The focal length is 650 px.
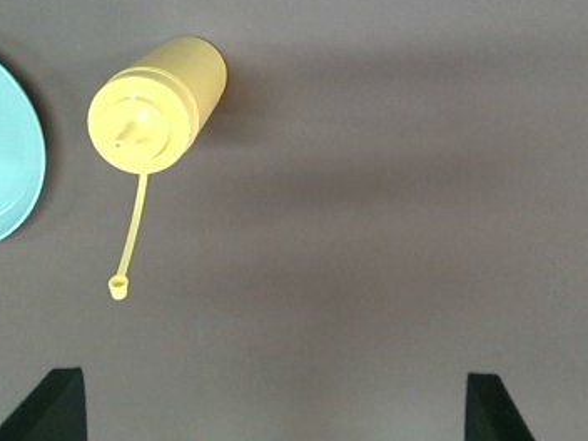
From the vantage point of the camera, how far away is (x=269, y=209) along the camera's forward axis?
0.583 m

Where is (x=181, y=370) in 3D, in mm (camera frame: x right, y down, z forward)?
(-110, 145, 661)

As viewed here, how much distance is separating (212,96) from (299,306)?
23.5cm

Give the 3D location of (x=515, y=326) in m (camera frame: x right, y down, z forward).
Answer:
(0.211, 0.100, 0.617)

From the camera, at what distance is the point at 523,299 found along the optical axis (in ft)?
1.986

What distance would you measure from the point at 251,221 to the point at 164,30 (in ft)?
0.599

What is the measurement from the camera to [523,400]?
0.650 meters

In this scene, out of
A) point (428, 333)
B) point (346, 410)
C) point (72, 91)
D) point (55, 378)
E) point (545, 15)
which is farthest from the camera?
point (346, 410)

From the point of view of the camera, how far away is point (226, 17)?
0.517 meters

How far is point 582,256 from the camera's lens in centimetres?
58.4

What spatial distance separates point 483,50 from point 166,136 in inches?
11.03

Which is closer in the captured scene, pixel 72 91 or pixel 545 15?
pixel 545 15

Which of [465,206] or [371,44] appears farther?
[465,206]

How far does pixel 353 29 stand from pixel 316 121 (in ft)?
0.274

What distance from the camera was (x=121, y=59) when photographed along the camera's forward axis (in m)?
0.537

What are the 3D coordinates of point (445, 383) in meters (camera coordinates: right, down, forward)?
(0.149, 0.159, 0.648)

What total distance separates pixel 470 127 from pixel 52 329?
17.29 inches

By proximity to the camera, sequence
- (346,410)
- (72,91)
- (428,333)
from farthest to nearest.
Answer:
(346,410), (428,333), (72,91)

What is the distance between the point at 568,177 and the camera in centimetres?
55.4

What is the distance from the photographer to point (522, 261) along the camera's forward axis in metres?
0.589

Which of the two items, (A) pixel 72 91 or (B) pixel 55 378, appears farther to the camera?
(A) pixel 72 91

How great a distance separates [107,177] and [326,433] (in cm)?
33.7

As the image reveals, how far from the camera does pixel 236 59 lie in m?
0.530
